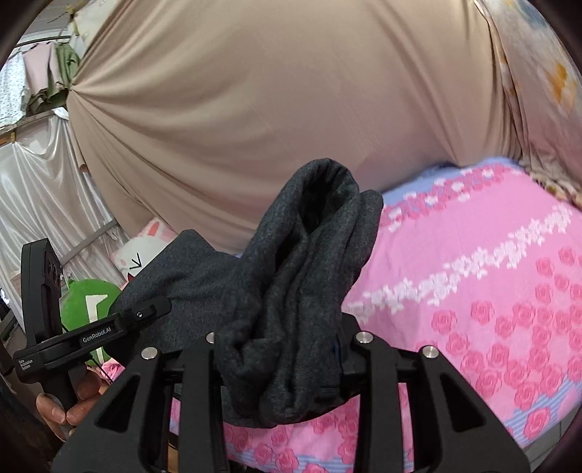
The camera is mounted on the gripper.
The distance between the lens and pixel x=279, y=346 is 72 mm.
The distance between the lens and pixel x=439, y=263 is 320 mm.
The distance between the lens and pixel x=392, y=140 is 509 mm.
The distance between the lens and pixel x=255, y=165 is 592 mm.
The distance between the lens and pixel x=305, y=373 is 66 mm.
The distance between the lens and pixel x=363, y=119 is 476 mm.
